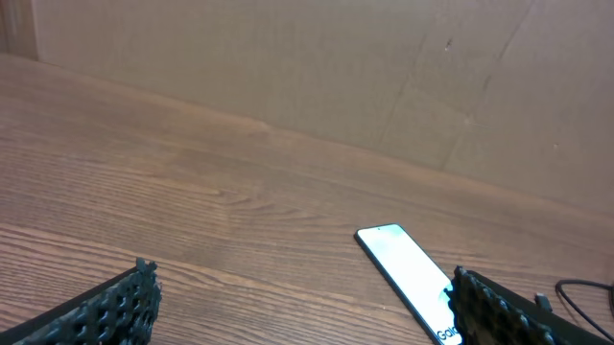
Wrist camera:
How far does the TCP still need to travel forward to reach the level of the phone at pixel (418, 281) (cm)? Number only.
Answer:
18.4
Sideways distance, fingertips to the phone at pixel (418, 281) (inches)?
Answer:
right 4.8
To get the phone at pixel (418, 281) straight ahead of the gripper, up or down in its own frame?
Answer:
down
